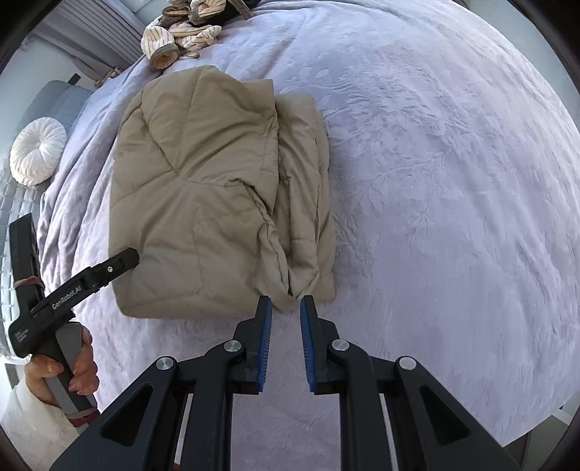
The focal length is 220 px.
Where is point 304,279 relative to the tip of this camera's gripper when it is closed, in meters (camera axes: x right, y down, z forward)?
(0.011, -0.011, 0.054)

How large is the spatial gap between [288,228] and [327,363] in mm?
141

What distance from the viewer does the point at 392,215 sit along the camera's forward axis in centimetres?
21.8

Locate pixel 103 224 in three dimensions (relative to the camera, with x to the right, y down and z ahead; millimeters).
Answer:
(-456, -60, 416)

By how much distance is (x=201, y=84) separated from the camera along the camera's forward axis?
192 mm

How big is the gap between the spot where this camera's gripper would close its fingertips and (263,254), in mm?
63

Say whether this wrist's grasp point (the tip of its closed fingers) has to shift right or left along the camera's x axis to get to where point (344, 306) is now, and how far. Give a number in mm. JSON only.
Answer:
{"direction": "right", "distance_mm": 55}

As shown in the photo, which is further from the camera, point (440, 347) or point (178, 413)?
point (440, 347)

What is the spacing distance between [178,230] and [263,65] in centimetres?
37.8

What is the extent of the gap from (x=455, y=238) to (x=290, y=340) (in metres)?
0.208

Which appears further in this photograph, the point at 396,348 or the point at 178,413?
the point at 396,348

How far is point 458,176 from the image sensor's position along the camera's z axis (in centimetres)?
19.9

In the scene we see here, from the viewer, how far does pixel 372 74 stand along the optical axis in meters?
0.258

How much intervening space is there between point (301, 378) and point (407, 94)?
15.60 inches

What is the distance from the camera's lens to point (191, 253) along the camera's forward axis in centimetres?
18.5

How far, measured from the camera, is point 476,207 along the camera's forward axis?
0.188 metres

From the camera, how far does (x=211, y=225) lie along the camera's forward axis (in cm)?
18.7

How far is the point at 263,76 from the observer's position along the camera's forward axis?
0.326m

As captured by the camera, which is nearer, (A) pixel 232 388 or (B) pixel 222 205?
(A) pixel 232 388

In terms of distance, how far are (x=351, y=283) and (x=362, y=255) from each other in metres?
0.030

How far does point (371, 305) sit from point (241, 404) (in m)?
0.196

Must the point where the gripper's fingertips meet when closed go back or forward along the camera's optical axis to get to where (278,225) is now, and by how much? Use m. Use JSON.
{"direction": "forward", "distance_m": 0.072}

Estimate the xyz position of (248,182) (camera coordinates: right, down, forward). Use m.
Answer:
(-0.035, -0.057, 0.187)

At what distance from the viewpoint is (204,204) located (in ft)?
0.625

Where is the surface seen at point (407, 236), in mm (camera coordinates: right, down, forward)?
(122, -13, 211)
